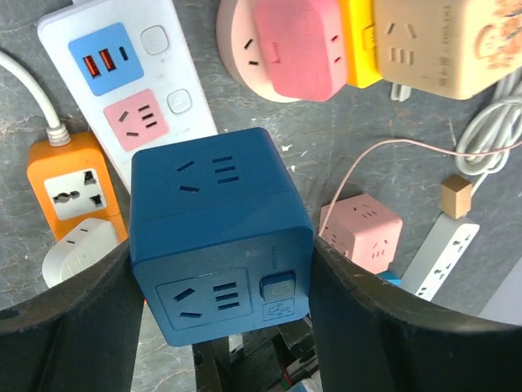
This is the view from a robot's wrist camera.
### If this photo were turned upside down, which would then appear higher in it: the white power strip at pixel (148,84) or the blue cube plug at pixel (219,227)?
the blue cube plug

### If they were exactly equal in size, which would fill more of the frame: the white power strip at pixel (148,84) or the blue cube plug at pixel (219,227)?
the blue cube plug

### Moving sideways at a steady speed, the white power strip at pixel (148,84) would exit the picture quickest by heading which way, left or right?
left

